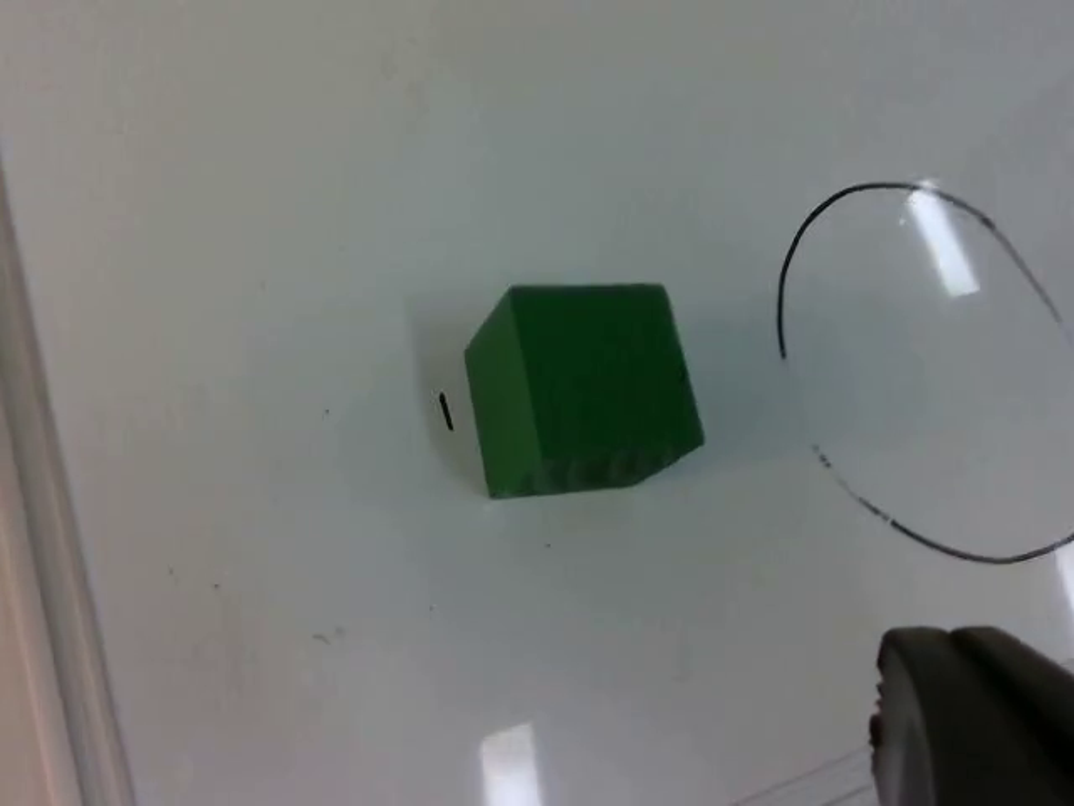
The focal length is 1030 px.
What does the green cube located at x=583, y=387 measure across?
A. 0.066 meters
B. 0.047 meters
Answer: A
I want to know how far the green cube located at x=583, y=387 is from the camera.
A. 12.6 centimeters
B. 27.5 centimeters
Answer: B
